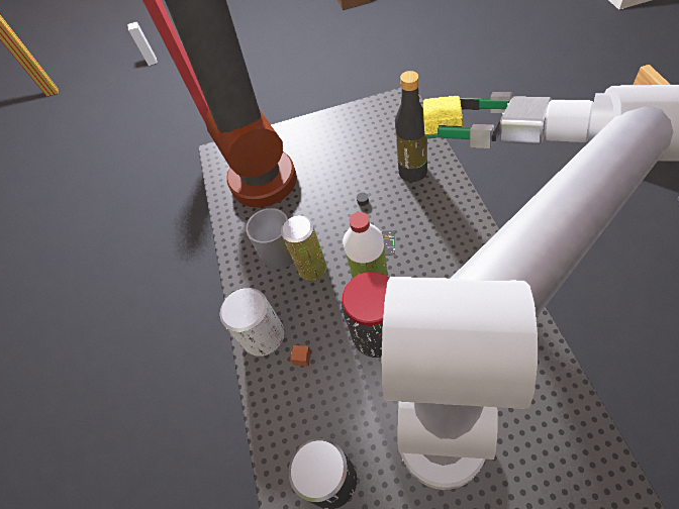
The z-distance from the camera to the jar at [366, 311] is six hundred seventy-seven millimetres.
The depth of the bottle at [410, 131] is eight hundred fifty-four millimetres.
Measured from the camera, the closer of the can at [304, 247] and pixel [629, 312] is the can at [304, 247].
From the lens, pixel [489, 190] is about one thousand eight hundred twenty-seven millimetres away.
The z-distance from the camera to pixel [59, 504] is one thousand four hundred fifty-seven millimetres.
